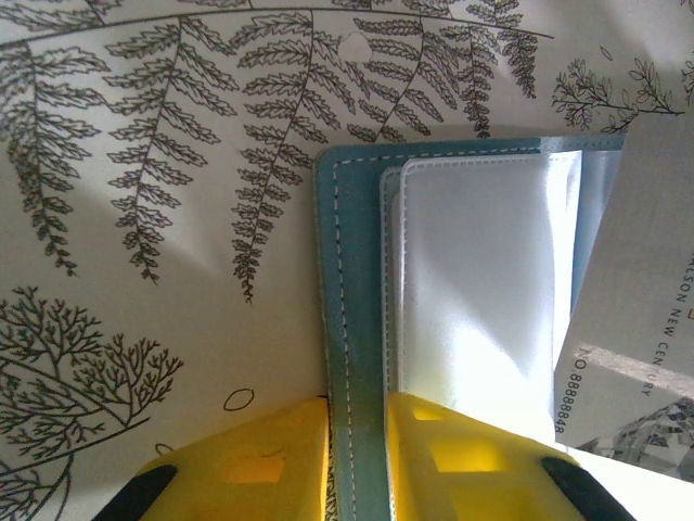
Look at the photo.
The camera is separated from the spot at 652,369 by 9.8 cm.
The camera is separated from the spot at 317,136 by 8.5 cm.
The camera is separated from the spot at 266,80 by 7.9 cm.
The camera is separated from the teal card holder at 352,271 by 8.8 cm.
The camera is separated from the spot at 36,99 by 6.5 cm.
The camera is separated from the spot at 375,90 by 8.9 cm.
